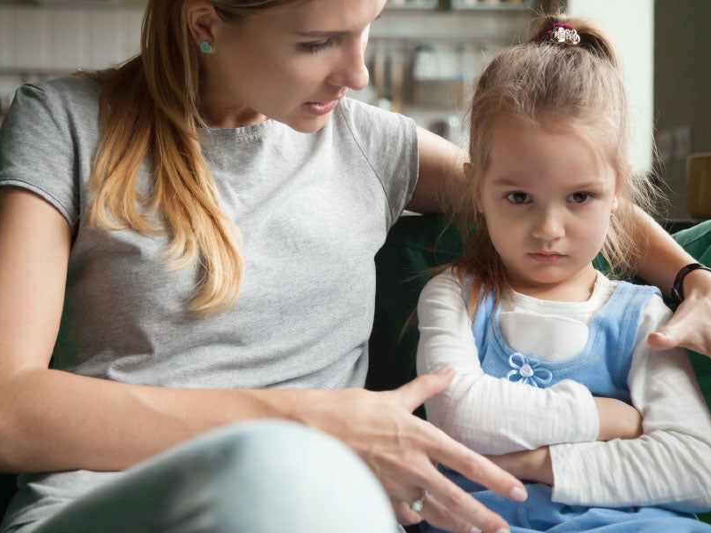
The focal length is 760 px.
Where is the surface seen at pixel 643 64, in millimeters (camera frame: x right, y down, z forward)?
(1218, -855, 3254)

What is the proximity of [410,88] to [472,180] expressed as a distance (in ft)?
13.5

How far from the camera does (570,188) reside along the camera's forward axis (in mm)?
936

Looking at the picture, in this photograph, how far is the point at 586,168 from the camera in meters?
0.93

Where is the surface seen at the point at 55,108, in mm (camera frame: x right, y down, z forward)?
(-374, -196, 931)

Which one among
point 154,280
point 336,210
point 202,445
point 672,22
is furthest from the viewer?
point 672,22

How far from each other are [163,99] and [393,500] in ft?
1.93

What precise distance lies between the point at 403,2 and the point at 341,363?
426cm

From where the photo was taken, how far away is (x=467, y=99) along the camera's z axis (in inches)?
44.2

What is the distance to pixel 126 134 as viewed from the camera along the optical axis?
0.96m

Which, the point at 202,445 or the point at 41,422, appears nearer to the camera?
the point at 202,445

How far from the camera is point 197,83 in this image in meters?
1.04

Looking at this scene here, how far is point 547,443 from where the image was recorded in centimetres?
86

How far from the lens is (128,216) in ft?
2.98

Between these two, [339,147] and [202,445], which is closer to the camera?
[202,445]

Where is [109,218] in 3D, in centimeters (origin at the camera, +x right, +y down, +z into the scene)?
(-29, -6, 90)

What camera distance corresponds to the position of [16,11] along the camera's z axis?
15.8 ft

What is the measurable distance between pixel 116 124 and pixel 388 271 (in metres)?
0.52

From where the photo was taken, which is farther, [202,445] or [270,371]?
[270,371]

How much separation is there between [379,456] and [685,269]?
0.53 metres

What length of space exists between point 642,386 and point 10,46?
4941 millimetres

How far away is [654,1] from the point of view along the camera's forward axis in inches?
116

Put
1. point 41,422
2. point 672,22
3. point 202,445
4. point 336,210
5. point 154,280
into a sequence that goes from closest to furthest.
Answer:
point 202,445, point 41,422, point 154,280, point 336,210, point 672,22
